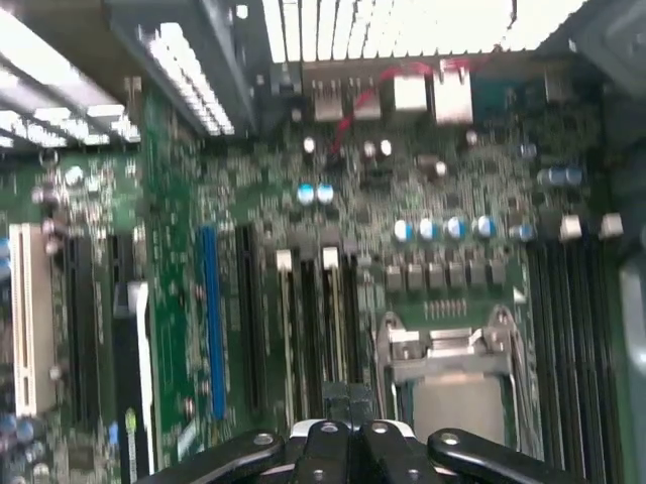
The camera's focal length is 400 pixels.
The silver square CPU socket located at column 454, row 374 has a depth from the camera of 0.192 m.
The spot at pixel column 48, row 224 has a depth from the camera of 0.186 m.
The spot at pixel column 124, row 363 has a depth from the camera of 0.126 m.
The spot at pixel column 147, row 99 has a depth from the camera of 0.132 m.
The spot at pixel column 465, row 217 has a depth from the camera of 0.201 m.
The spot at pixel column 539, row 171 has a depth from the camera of 0.203 m.
